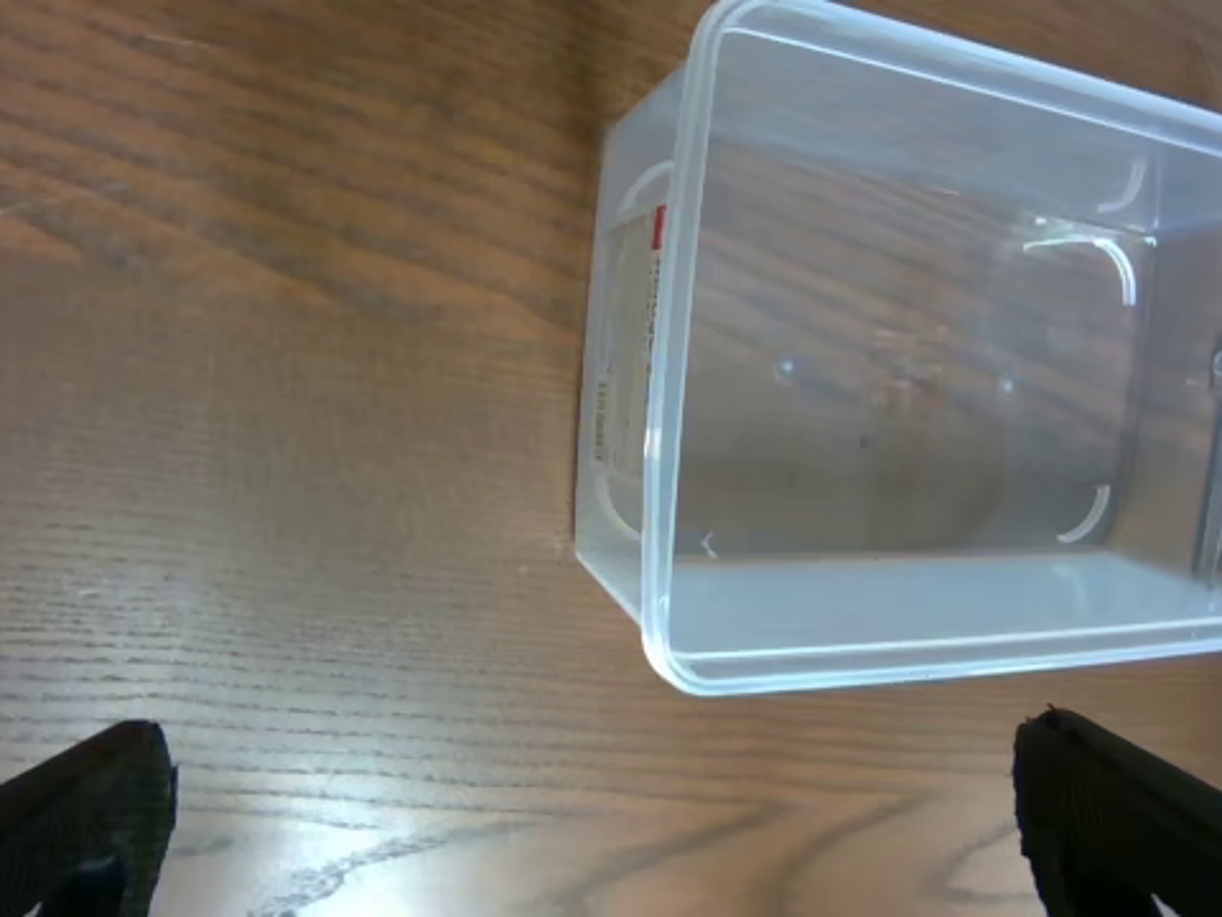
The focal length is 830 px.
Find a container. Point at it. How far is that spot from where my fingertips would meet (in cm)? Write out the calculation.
Where the fingertips would meet: pixel (615, 753), depth ≈ 9.5 cm
Container: pixel (999, 296), depth ≈ 37.3 cm
Forward = object depth - fingertip depth = 37.3 - 9.5 = 27.8 cm
Right of the fingertips ≈ 17.1 cm
Down from the fingertips ≈ -10.8 cm
Total distance = √(forward² + right² + down²) = √(27.8² + 17.1² + (-10.8)²) = 34.4 cm
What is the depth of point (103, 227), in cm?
24.2
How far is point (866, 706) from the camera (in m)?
0.373
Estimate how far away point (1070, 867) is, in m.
0.086
